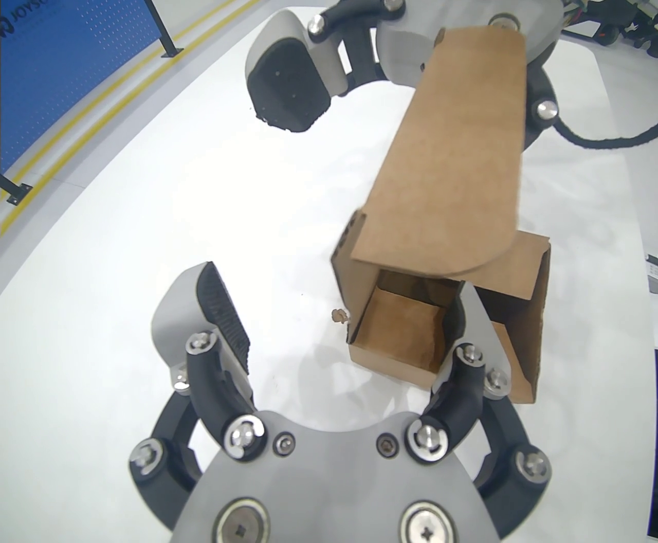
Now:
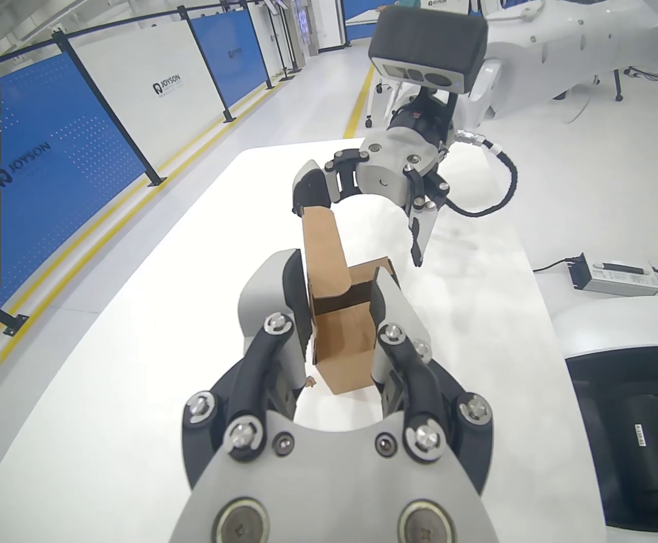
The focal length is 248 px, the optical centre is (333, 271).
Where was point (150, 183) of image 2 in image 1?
[164, 53]
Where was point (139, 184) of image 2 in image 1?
[152, 53]
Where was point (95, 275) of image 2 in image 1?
[101, 153]
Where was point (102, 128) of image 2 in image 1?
out of view
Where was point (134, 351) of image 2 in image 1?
[125, 238]
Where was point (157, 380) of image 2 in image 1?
[150, 277]
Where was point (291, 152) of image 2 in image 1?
hidden
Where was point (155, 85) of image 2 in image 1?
out of view
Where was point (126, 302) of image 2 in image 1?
[119, 176]
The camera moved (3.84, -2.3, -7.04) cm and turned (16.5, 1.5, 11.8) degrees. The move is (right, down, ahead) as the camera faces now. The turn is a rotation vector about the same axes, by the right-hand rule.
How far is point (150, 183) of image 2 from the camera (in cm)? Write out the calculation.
In image 1: (164, 53)
Lens distortion: too large to triangulate
Depth by eye ≈ 209.9 cm
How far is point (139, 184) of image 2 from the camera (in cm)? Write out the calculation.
In image 1: (152, 53)
Lens distortion: too large to triangulate
Depth by eye ≈ 204.9 cm
